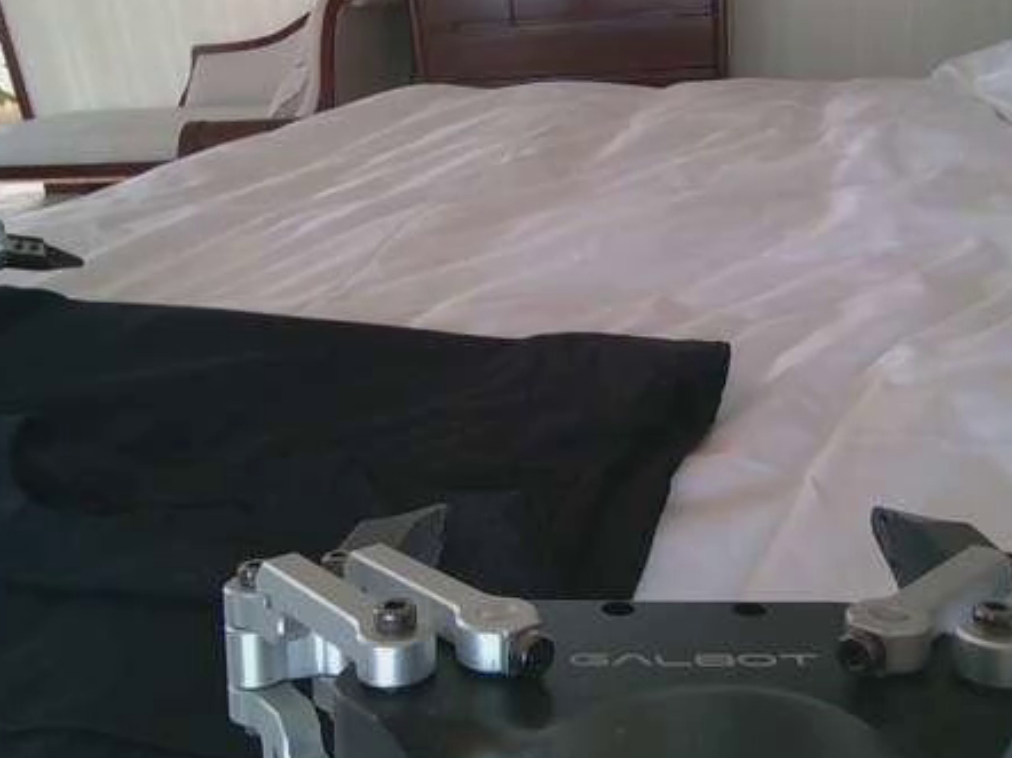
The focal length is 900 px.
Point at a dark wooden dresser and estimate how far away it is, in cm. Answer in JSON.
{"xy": [568, 19], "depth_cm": 316.2}
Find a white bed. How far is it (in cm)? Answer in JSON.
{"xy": [907, 335], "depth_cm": 54.1}
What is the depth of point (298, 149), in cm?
124.1
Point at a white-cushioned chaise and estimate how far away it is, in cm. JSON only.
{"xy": [149, 117], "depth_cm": 370.1}
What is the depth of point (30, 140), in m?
3.438
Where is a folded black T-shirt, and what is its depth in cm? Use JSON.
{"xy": [243, 472], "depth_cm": 44.1}
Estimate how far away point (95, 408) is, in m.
0.509
